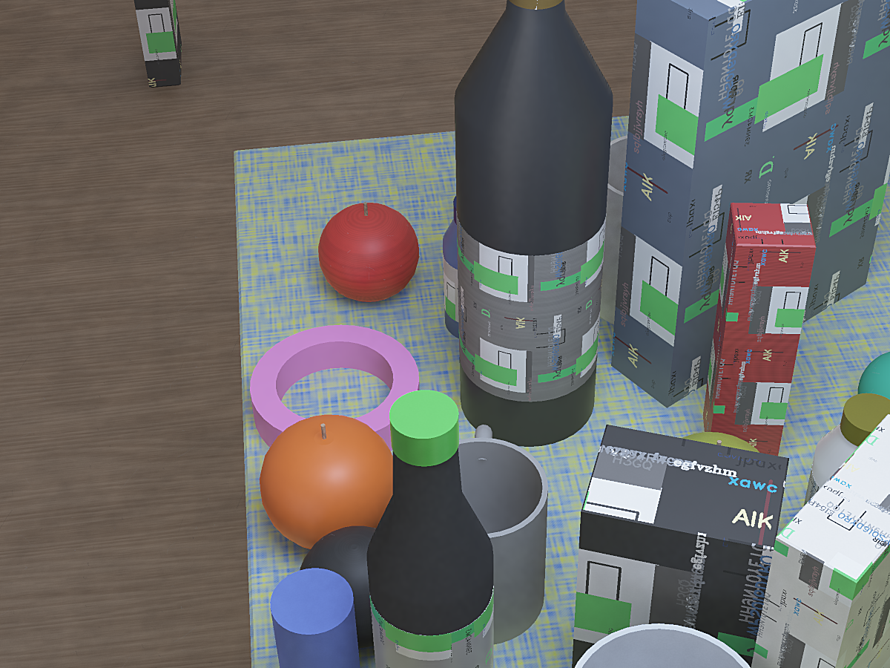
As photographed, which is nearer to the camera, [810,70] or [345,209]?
[810,70]

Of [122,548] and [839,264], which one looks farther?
[122,548]

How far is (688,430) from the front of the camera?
3.138ft

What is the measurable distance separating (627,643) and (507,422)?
25.7 cm

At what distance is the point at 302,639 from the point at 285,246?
1.417 ft

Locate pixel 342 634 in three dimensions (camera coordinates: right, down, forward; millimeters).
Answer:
(-51, 150, 745)

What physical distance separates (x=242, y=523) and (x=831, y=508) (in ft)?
3.825

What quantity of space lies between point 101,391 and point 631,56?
1.087 metres

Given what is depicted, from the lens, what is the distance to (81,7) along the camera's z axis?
2.647 m

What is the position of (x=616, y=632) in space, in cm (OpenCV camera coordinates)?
(8.0, 14.0, 69.8)

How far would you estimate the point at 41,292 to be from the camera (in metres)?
2.055

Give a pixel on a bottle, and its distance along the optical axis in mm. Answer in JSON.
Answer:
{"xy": [429, 549], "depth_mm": 673}

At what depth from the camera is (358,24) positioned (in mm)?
2581

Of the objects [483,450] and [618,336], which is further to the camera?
[618,336]

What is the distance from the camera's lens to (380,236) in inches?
40.03

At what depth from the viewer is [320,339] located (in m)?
0.994

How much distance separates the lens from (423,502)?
65.9cm

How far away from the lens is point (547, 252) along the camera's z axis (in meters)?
0.845
